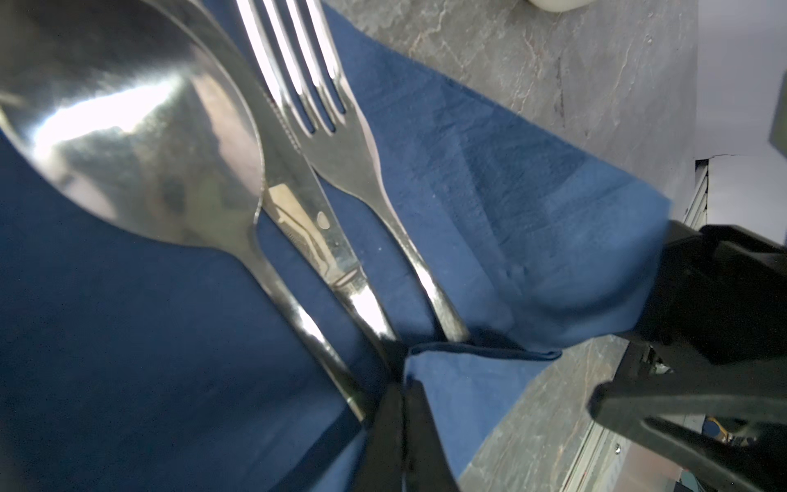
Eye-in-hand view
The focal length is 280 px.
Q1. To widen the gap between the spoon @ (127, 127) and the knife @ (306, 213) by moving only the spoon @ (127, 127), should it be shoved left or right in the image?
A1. left

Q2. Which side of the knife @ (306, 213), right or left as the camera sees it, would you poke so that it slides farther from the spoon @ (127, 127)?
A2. left

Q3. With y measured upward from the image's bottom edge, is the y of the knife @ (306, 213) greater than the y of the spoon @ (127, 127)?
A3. no

